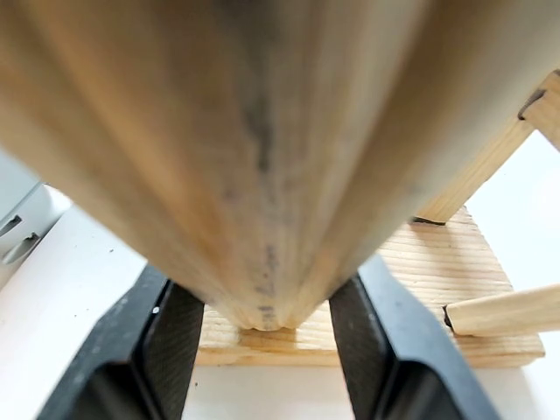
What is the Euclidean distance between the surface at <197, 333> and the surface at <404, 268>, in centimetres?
13.9 centimetres
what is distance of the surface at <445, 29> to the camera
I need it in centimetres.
2.9 centimetres
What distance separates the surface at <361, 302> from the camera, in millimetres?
64 millimetres
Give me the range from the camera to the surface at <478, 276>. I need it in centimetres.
18.0 centimetres
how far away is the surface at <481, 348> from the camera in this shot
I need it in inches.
5.8 inches
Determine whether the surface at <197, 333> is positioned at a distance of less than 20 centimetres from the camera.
yes
